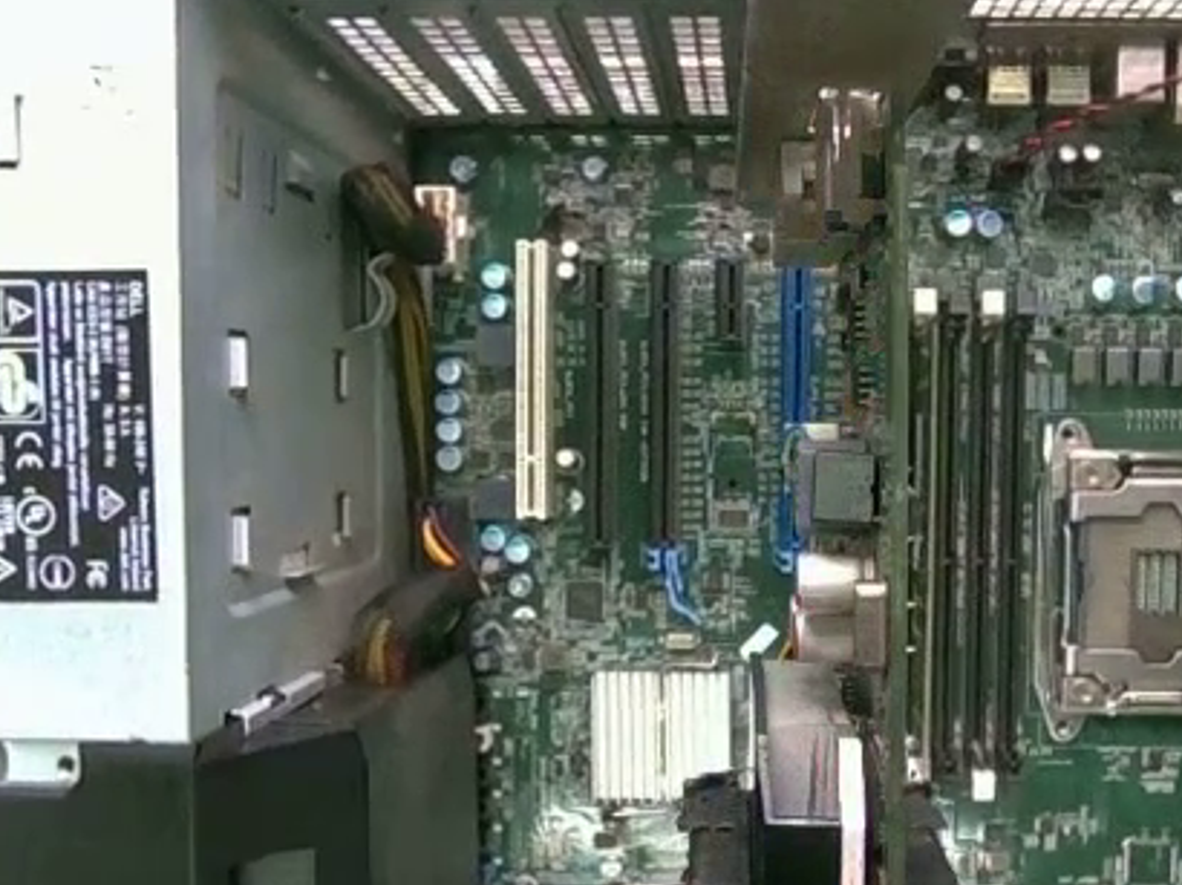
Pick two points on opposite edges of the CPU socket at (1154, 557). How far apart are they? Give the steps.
Actual size ≈ 8.3 cm
Edges: (1154, 454), (1154, 716)
Size in the image = 716 - 454 = 262 px
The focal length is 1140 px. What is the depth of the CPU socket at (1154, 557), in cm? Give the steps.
Distance from the camera = focal length * actual size / size in the image = 1140 * 8.3 / 262 = 36.1 cm
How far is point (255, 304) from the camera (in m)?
0.253
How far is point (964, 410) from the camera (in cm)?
35.8
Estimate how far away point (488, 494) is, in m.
0.358
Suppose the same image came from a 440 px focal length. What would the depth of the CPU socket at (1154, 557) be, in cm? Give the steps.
Distance from the camera = focal length * actual size / size in the image = 440 * 8.3 / 262 = 13.9 cm
